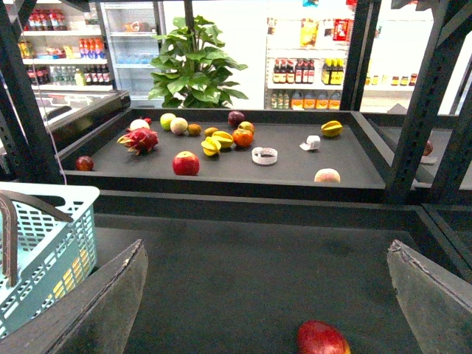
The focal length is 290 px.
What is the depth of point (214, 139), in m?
1.196
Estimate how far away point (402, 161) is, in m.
0.740
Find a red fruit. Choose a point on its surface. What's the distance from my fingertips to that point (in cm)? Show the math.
Where the fingertips would meet: pixel (259, 246), depth ≈ 10.0 cm
Red fruit: pixel (322, 340), depth ≈ 46.6 cm
Forward = object depth - fingertip depth = 46.6 - 10.0 = 36.6 cm
Right of the fingertips ≈ 13.0 cm
Down from the fingertips ≈ 23.3 cm
Total distance = sqrt(forward^2 + right^2 + down^2) = sqrt(36.6^2 + 13.0^2 + 23.3^2) = 45.3 cm
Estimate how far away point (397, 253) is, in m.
0.094
